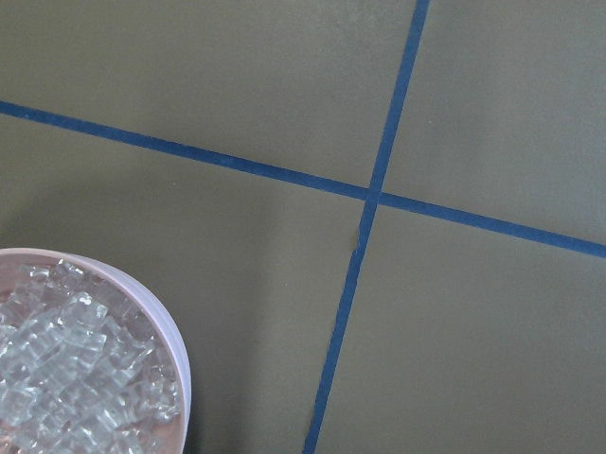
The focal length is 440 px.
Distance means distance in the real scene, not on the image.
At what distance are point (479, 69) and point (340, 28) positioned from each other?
11.5 centimetres

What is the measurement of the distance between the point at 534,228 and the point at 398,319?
0.431ft

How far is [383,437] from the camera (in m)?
0.364

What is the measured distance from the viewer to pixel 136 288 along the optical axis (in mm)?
283

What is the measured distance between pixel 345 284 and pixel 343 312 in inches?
0.93

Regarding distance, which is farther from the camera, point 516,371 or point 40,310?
point 516,371

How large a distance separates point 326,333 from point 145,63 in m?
0.264

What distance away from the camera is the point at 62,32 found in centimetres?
35.5

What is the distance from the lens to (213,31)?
351mm

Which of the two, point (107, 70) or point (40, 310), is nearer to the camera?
point (40, 310)

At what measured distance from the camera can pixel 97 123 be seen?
35.7 centimetres

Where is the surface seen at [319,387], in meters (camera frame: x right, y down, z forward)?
(0.013, 0.134, 0.363)

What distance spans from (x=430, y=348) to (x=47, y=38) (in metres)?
0.402

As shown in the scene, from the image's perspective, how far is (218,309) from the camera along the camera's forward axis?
36.2cm

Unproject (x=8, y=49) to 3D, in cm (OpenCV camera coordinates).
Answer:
(-24.3, -14.4, 35.6)

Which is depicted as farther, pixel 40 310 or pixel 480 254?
pixel 480 254

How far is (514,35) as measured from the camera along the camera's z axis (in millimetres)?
343

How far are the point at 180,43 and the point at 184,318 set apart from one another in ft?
0.734

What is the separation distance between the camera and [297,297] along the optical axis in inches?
14.17

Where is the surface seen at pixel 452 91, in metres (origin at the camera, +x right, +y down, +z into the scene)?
(0.117, -0.107, 0.347)

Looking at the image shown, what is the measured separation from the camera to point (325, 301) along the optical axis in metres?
0.359
